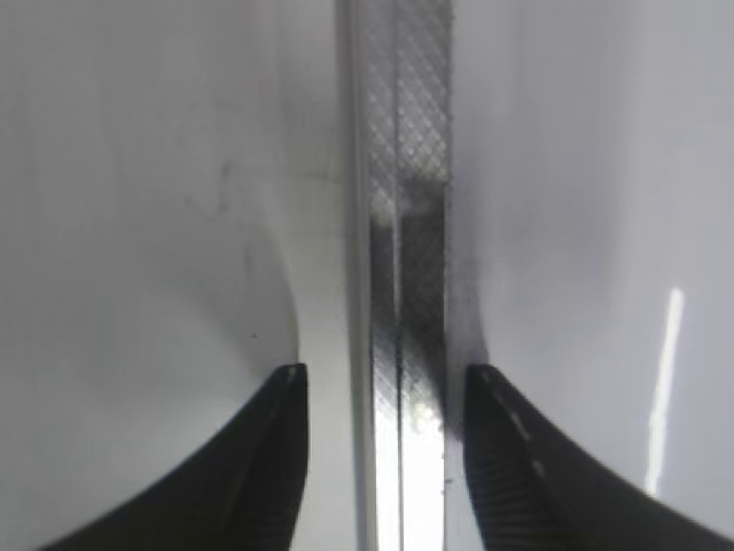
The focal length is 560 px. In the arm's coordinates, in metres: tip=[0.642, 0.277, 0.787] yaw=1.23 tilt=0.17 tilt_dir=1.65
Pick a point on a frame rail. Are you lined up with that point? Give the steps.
Frame rail: pixel (404, 230)
Spot straight below the gripper: (376, 401)
Gap right in the picture ≈ 0.006 m
Gap up in the picture ≈ 0.038 m
Picture right, in the arm's axes = (cos(yaw), sin(yaw)) = (cos(1.23), sin(1.23)) = (0.334, 0.942)
Picture up, in the arm's axes = (-sin(yaw), cos(yaw)) = (-0.942, 0.334)
Move = gap right × picture right + gap up × picture up = 0.006 × (0.334, 0.942) + 0.038 × (-0.942, 0.334) = (-0.034, 0.018) m
New position = tip + move = (0.642, 0.277) + (-0.034, 0.018) = (0.608, 0.295) m
Length of the move = √((-0.034)² + 0.018²) = 0.038 m
Lined up (within 0.02 m)? 0.038 ≥ 0.02, so no
